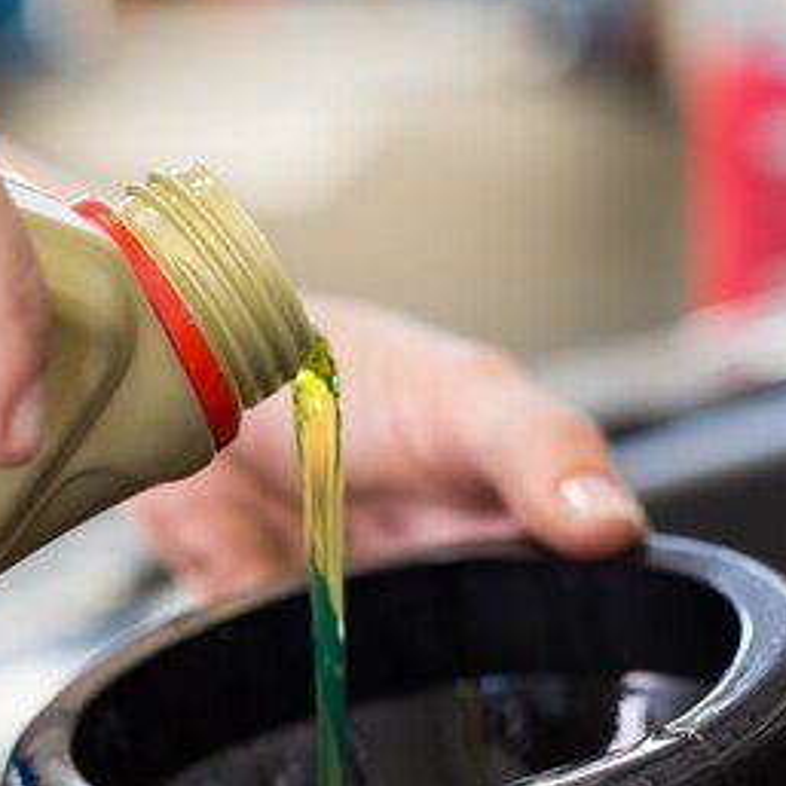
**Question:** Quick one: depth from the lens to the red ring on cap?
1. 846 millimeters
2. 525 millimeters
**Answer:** 2

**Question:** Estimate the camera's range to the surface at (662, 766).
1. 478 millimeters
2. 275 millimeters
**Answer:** 1

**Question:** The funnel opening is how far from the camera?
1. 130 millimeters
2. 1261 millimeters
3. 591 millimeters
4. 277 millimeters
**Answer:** 3

